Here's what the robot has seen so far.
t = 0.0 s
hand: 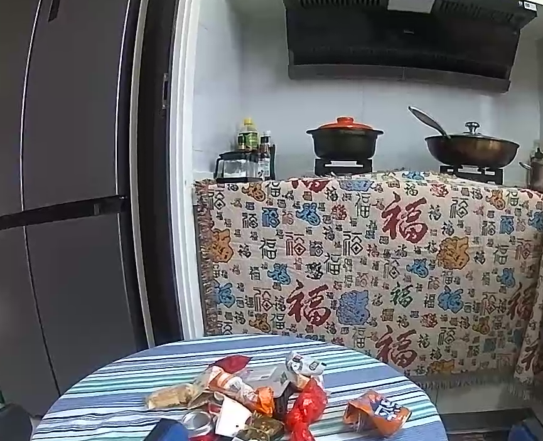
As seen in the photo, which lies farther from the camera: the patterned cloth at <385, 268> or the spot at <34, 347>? The spot at <34, 347>
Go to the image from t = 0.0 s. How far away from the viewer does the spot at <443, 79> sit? 140.3 cm
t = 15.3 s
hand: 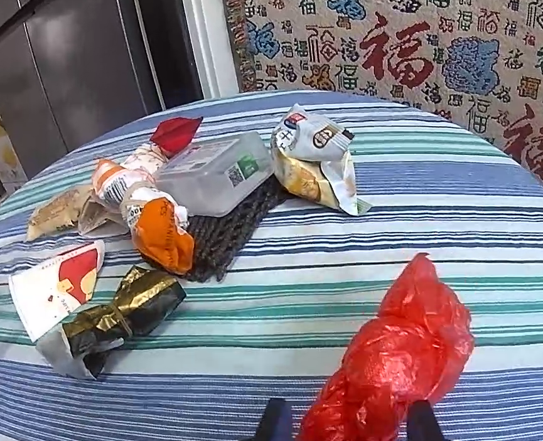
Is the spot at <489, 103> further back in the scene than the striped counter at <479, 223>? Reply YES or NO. YES
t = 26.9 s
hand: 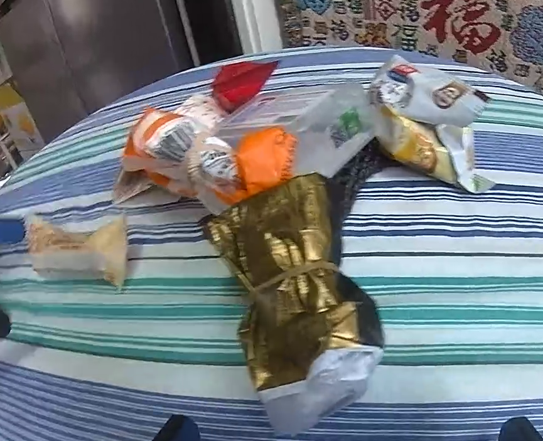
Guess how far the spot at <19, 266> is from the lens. 25.1 cm
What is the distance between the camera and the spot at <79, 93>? 69.7 cm
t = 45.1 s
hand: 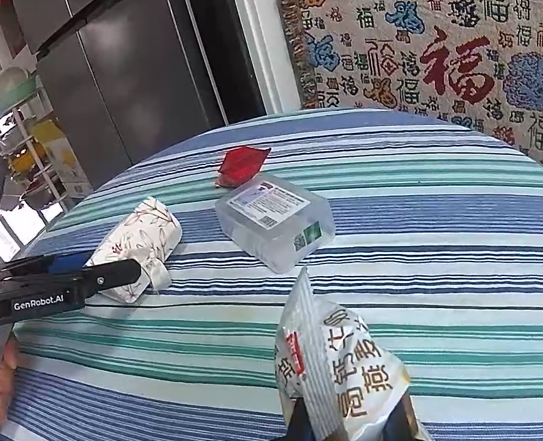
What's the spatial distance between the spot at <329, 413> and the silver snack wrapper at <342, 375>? 1.2 cm
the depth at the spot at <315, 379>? 10.5 cm
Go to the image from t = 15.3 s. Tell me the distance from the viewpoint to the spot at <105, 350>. 19.8 cm
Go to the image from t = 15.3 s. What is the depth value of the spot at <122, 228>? 31.3 cm
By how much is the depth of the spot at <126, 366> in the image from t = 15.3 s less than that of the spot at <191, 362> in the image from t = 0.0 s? 52.7 cm
